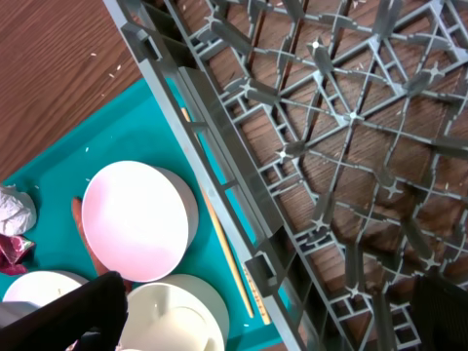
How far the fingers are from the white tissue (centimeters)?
About 40.1 cm
